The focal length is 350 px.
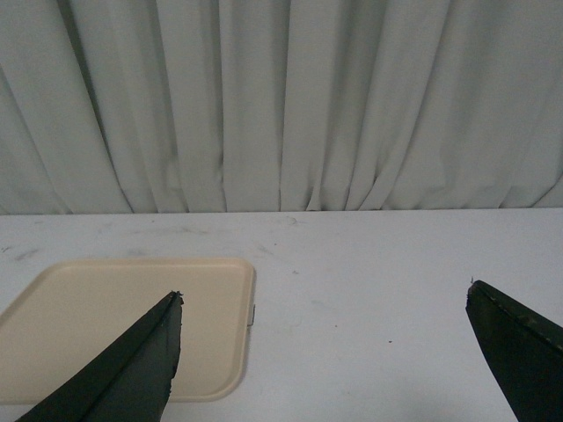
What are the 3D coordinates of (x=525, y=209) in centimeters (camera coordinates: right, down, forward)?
(45.8, -1.1, 65.2)

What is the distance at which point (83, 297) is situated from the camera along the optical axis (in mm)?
468

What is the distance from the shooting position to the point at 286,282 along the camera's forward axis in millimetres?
491

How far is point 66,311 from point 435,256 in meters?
0.525

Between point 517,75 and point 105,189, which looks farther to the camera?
point 105,189

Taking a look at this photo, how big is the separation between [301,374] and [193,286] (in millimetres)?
199

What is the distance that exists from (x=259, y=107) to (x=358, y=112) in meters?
0.154

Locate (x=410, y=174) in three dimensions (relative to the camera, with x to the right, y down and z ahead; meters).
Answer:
(0.221, -0.070, 0.601)

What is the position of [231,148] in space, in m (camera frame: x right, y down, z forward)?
(-0.081, -0.108, 0.565)

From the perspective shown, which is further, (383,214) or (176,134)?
(383,214)

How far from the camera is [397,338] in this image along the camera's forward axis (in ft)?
1.337

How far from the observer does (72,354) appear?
0.390 metres

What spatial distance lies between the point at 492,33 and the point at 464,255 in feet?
1.048

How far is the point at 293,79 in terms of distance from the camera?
0.497 m

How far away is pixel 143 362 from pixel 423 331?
40.8cm

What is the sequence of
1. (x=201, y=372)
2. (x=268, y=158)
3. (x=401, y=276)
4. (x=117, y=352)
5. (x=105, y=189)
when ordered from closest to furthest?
(x=117, y=352) < (x=201, y=372) < (x=401, y=276) < (x=268, y=158) < (x=105, y=189)

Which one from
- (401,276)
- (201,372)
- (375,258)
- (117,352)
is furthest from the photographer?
(375,258)

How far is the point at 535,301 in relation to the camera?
0.454 m

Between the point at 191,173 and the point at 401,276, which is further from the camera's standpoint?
the point at 191,173

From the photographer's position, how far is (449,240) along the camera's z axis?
0.574 meters

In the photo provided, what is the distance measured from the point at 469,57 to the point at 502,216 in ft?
0.976

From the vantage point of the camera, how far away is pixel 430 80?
0.509 m

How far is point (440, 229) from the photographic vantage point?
60.0 cm
